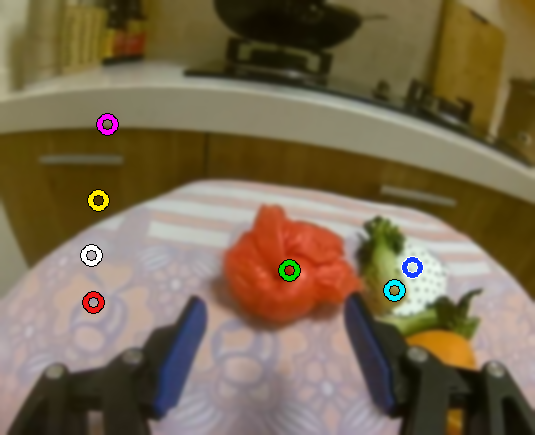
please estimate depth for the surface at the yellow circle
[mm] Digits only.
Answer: 354
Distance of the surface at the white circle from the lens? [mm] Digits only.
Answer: 195
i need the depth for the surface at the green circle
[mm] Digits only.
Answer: 170
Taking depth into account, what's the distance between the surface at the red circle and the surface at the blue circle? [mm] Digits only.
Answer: 261
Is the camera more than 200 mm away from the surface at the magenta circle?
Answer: yes
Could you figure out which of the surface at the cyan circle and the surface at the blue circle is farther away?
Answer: surface at the blue circle
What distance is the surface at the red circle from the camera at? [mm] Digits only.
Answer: 163
